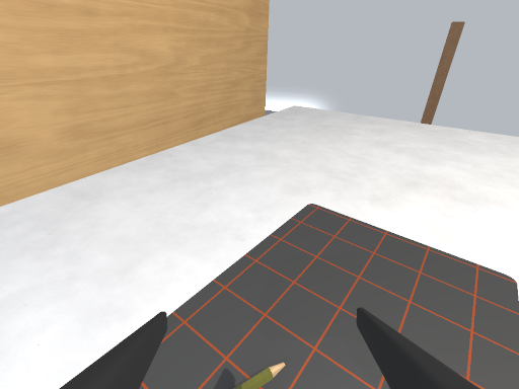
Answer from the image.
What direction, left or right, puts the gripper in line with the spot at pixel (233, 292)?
Left, I think.

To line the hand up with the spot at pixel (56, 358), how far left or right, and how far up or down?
Shift 13.9cm to the left and 6.7cm down.

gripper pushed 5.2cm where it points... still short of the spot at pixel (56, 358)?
Yes.

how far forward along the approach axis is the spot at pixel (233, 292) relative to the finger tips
Roughly 12.1cm.

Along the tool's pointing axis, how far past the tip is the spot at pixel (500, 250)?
Roughly 18.4cm ahead of the tips.

